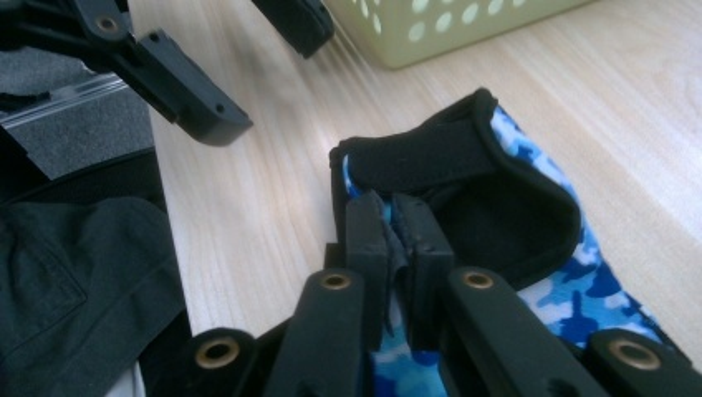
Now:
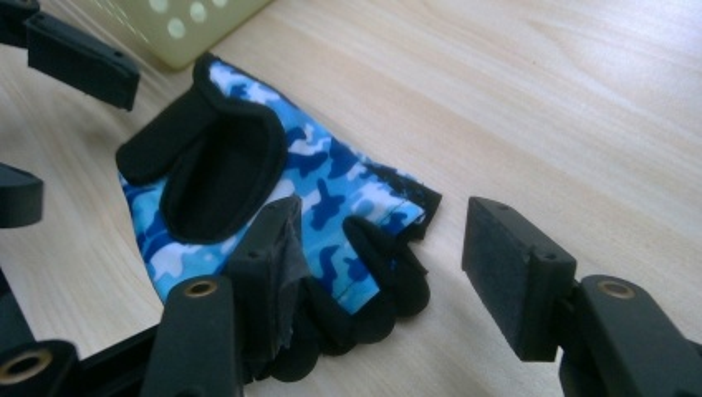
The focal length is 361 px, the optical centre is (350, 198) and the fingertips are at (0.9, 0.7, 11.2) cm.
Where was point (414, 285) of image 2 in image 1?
out of view
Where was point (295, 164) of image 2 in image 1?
[568, 268]
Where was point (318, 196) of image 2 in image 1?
[570, 310]
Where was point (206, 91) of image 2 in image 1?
[484, 134]
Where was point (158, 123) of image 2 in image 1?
[412, 139]
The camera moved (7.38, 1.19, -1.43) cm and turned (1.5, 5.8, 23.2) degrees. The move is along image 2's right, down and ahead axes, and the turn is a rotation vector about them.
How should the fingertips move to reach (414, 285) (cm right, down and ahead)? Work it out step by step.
Match in image 1: out of view, so can't triangulate
Depth by eye ≈ 12.0 cm
Right of the camera = (x − centre x) × depth / focal length = (414 − 350) × 12.0 / 361 = 2.1 cm
Down from the camera = (y − centre y) × depth / focal length = (285 − 198) × 12.0 / 361 = 2.9 cm
Offset = (right, down, depth) − fingertips = (2.1, 2.9, 12.0) − (0.9, 0.7, 11.2) = (1.2, 2.2, 0.8) cm
Is that point where the fingertips would close? no
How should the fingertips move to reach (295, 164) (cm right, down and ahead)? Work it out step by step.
Match in image 1: (568, 268)
Lens distortion: small
With the camera's turn undone = (568, 268) rotated by (-1.5, -5.8, -23.2) degrees = (533, 194)
Disparity in x = 533 − 295 = 238 px
Pixels from centre = 533 − 350 = 183 px
Depth = (focal length × move right − pixels from centre × move ahead) / disparity = (361 × 7.38 − 183 × (-1.43)) / 238 = (2664.18 − (-261.69)) / 238 = 2925.87 / 238 = 12.3 cm
Right of the camera = (x − centre x) × depth / focal length = (295 − 350) × 12.3 / 361 = -1.9 cm
Down from the camera = (y − centre y) × depth / focal length = (164 − 198) × 12.3 / 361 = -1.2 cm
Offset = (right, down, depth) − fingertips = (-1.9, -1.2, 12.3) − (0.9, 0.7, 11.2) = (-2.8, -1.9, 1.1) cm
Is that point where the fingertips would close? no
